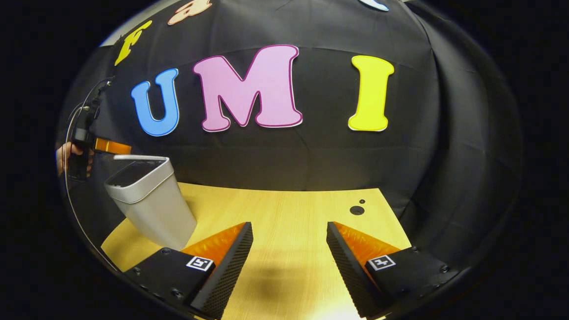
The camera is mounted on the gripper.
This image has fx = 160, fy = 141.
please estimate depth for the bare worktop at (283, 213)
about 0.555m

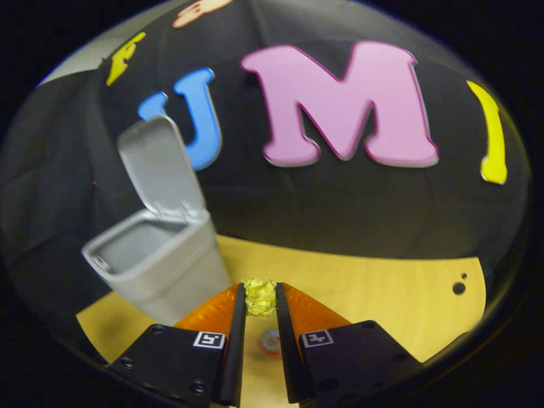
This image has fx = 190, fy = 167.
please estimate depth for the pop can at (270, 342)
about 0.275m

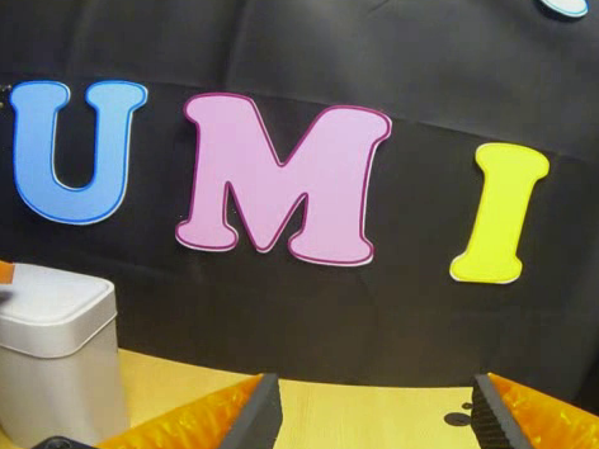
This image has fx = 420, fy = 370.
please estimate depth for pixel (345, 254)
about 0.739m

